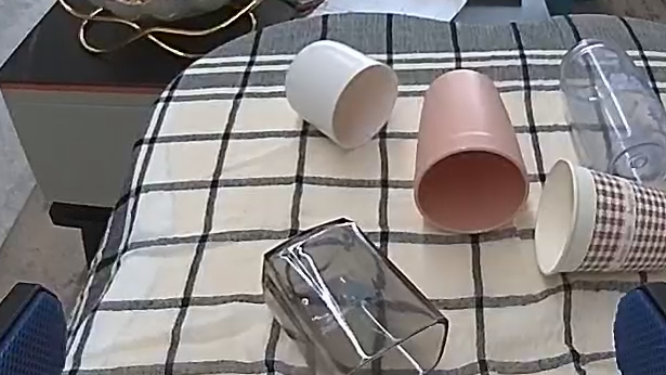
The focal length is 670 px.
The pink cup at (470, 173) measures 6.4 cm across.
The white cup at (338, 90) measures 8.4 cm across.
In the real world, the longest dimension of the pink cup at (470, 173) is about 11.7 cm.
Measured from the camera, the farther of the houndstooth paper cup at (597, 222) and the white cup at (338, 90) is the white cup.
